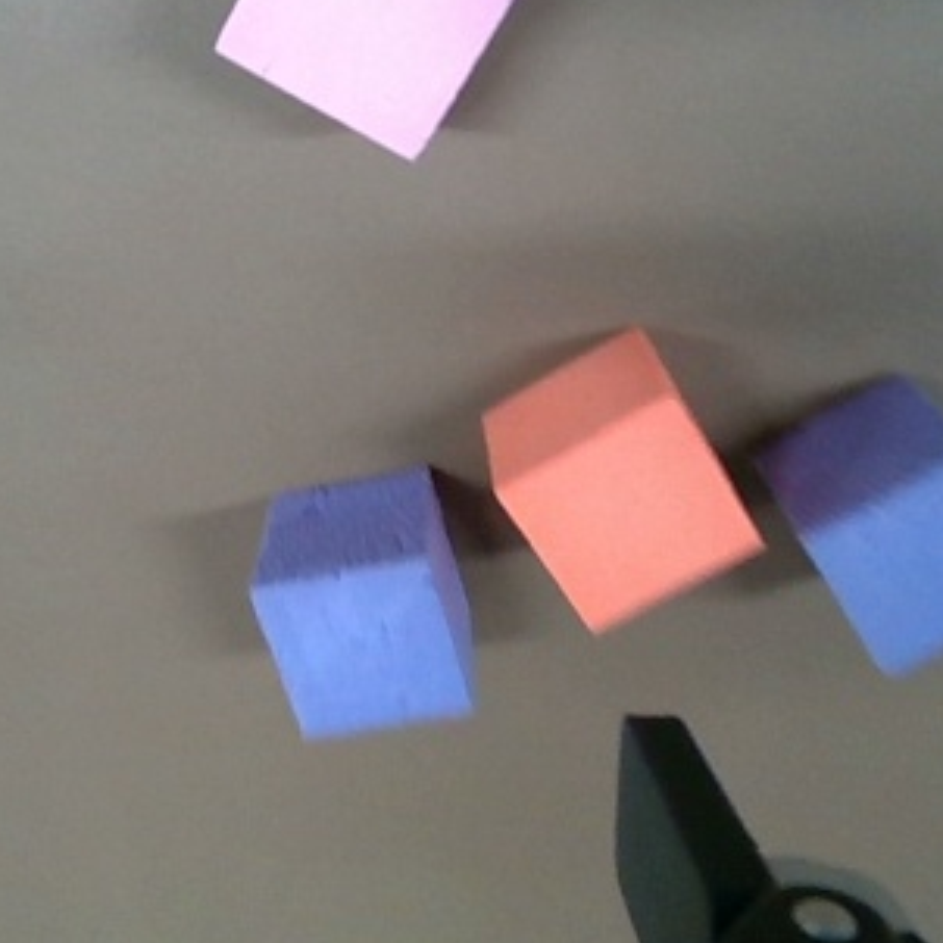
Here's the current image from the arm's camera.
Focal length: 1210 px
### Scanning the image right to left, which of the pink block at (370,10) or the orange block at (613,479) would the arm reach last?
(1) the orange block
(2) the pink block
(2) the pink block

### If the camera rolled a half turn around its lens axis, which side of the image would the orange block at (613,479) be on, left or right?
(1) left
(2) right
(1) left

